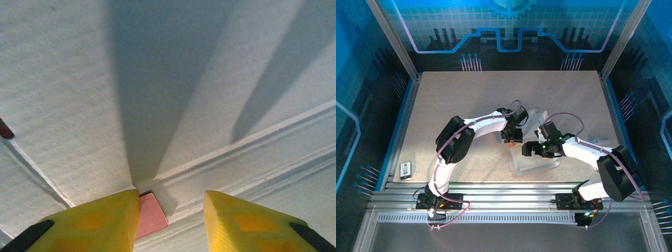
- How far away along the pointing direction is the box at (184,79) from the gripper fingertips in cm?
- 0.9 cm
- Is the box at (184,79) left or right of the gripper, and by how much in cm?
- right: 0.5 cm
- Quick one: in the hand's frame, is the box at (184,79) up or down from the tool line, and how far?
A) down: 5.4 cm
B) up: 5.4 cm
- B
